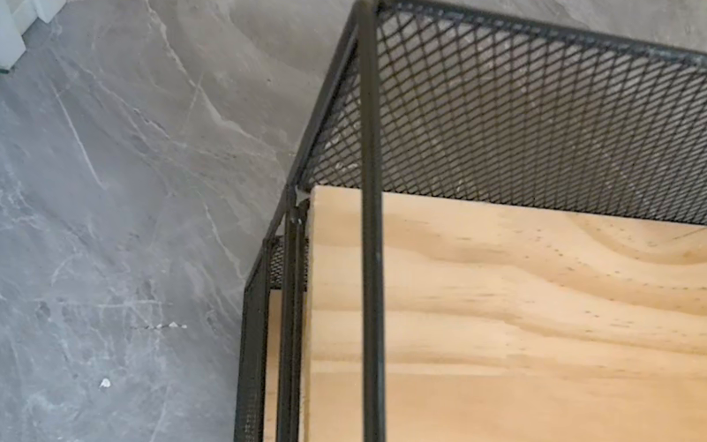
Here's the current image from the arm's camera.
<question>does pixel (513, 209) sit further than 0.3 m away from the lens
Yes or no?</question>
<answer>No</answer>
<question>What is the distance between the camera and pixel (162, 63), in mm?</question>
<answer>Pixel (162, 63) sits about 369 mm away.</answer>
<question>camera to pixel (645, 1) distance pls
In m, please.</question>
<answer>Pixel (645, 1) sits about 0.507 m away.</answer>
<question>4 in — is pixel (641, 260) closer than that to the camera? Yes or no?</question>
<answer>No</answer>
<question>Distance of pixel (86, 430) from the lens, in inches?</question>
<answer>Somewhere near 11.9 in.</answer>
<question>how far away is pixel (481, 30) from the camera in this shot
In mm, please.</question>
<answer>Maybe 147 mm.</answer>
